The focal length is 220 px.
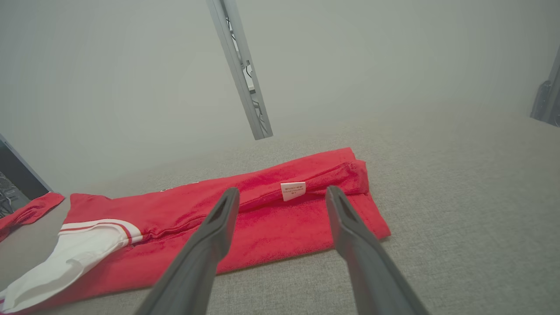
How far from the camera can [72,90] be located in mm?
707

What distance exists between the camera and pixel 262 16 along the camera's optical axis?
607mm

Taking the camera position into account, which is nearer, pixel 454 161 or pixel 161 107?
pixel 454 161

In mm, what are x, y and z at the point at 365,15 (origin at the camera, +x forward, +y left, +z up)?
(597, -241, 452)

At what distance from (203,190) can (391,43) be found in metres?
0.69

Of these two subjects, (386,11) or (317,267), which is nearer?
(317,267)

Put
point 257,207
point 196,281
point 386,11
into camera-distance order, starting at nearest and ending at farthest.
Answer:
point 196,281 → point 257,207 → point 386,11

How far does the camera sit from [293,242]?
197 mm

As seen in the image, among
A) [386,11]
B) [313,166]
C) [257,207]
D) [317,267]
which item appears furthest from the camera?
[386,11]

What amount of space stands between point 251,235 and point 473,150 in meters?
0.28

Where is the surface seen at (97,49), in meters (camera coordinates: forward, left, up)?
(0.642, 0.560, 0.388)

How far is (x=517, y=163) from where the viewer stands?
0.22 meters

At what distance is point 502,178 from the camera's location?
0.21 metres

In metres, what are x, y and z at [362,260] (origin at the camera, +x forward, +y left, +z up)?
(0.068, -0.026, -0.027)

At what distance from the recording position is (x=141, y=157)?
33.26 inches

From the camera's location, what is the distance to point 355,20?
60.5 centimetres

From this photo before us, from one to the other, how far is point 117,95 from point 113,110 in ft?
0.21

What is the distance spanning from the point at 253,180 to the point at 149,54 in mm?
648

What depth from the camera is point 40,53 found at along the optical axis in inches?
25.30

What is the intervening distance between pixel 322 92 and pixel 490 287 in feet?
2.22

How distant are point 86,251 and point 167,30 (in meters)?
0.66

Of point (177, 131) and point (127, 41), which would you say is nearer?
point (127, 41)

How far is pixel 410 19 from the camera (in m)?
0.60
